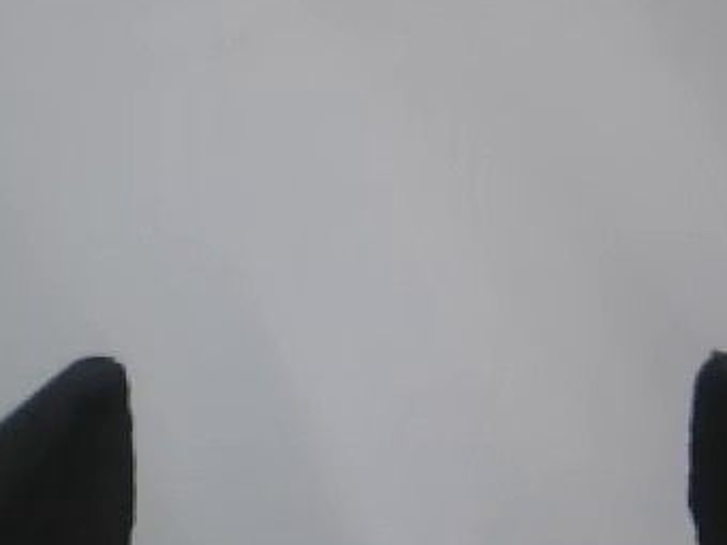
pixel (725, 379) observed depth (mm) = 106
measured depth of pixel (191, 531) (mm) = 335
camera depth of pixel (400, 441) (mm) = 341
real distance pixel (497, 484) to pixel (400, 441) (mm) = 33
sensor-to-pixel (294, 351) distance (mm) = 355
